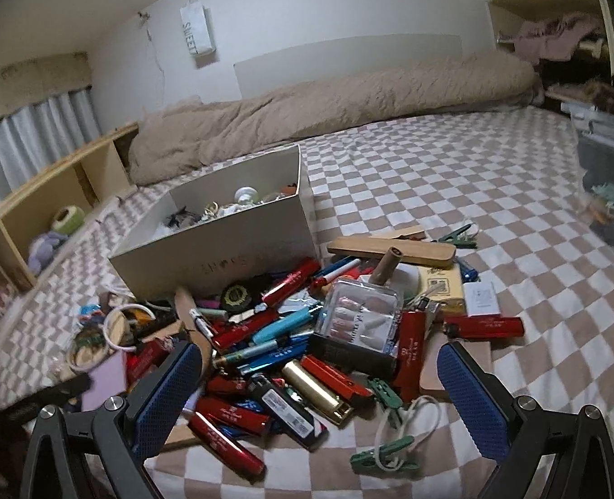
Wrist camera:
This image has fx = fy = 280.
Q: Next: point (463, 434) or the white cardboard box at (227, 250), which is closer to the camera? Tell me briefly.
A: I'd say point (463, 434).
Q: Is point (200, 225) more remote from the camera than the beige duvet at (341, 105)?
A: no
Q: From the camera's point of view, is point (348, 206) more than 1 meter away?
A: no
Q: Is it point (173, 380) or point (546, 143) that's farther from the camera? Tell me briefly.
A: Point (546, 143).
